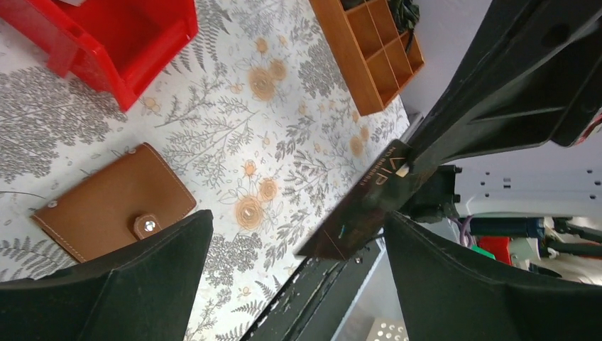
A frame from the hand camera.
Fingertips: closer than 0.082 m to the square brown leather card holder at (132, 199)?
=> No.
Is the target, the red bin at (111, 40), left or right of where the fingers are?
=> Easy: left.
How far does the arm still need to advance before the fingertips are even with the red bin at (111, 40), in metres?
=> Around 0.197 m forward.
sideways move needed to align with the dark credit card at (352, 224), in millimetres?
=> 31 mm right, more or less.
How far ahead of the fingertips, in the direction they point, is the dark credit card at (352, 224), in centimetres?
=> 0.8 cm.
